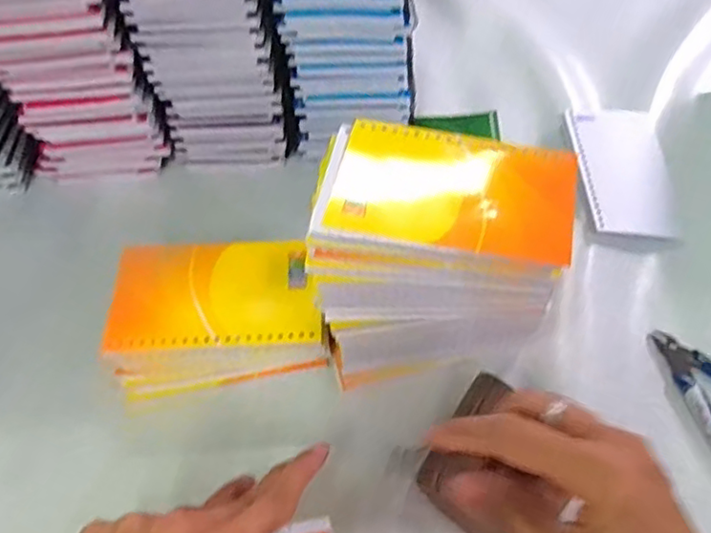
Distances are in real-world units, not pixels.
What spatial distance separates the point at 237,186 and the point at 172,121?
0.229 ft

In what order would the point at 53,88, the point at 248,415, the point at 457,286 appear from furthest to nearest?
the point at 53,88, the point at 248,415, the point at 457,286

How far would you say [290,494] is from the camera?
1.028ft

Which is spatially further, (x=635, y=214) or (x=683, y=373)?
(x=635, y=214)

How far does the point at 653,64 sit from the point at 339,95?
35.0cm

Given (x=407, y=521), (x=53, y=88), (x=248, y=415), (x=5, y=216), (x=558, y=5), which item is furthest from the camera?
(x=558, y=5)

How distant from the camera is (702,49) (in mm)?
636

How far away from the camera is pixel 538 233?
32.4cm

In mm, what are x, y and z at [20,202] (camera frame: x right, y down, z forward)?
(-271, -52, 547)

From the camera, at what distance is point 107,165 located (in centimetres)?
54.5

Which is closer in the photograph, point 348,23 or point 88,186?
point 348,23

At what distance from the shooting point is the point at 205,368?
15.69 inches

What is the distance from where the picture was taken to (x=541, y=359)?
1.426 ft

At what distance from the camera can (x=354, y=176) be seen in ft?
1.133

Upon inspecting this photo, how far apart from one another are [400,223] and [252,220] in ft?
0.697

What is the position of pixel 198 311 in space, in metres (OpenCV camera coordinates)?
(-0.097, 0.029, 0.406)

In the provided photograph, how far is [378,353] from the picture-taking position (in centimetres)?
39.9

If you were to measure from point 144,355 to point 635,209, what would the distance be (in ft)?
1.263

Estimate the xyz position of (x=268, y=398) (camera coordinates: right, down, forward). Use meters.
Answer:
(-0.057, 0.088, 0.423)

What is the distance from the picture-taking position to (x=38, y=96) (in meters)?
0.481

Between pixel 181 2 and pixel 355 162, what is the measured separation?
7.20 inches

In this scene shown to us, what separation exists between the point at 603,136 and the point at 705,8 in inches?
11.51

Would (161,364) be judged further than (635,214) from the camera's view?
No
